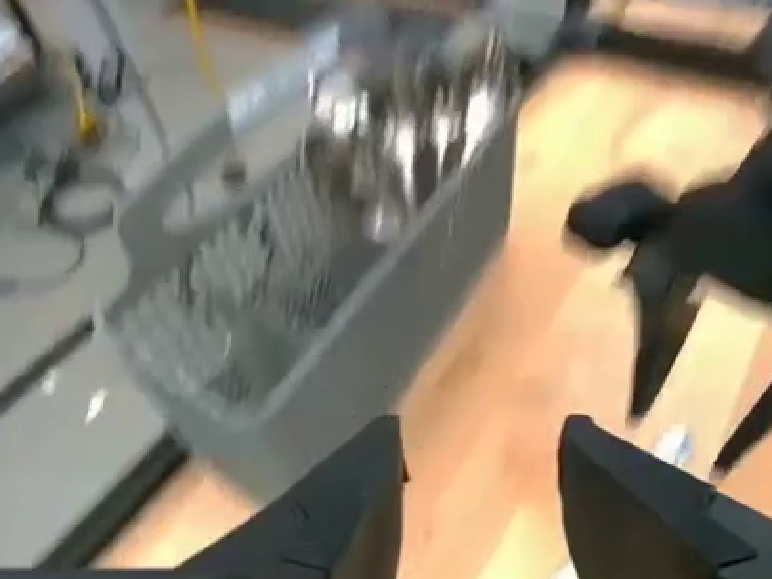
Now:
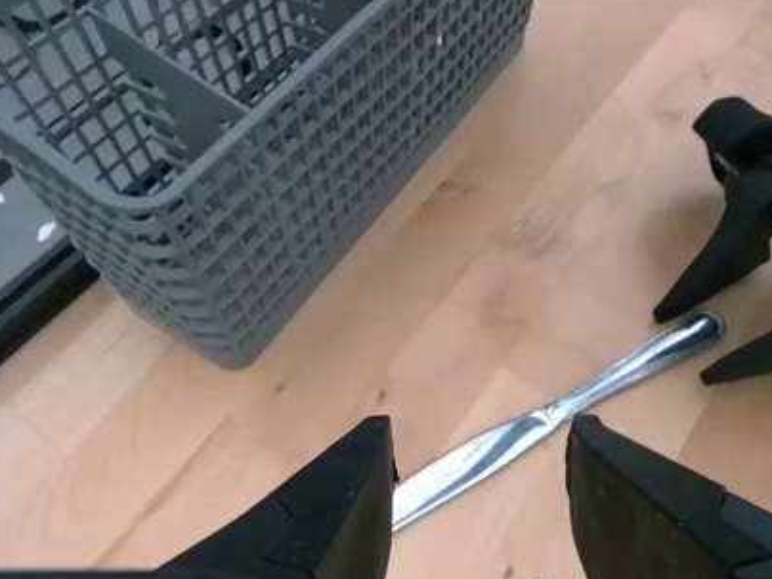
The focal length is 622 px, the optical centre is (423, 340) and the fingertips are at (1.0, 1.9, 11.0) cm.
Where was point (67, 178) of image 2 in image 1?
[200, 407]
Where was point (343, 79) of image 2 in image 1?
[382, 300]
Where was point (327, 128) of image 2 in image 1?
[373, 333]
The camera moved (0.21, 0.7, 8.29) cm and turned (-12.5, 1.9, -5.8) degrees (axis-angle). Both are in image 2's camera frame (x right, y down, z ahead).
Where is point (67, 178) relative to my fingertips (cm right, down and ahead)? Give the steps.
In image 1: (200, 407)
Lens distortion: small
With the camera's turn undone = (200, 407) rotated by (12.5, -1.9, 5.8) degrees = (177, 247)
Shift in x = 177 - 67 = 110 px
Pixels from centre = 177 - 423 = -246 px
Depth = (focal length × move right - pixels from centre × move ahead) / shift = (622 × 0.21 - (-246) × 8.29) / 110 = (130.62 - (-2039.34)) / 110 = 2169.96 / 110 = 19.7 cm
Right of the camera = (x - centre x) × depth / focal length = (67 - 423) × 19.7 / 622 = -11.3 cm
Down from the camera = (y - centre y) × depth / focal length = (178 - 340) × 19.7 / 622 = -5.1 cm
Offset = (right, down, depth) - fingertips = (-11.3, -5.1, 19.7) - (1.0, 1.9, 11.0) = (-12.3, -7.0, 8.7) cm
Between the fingers? no
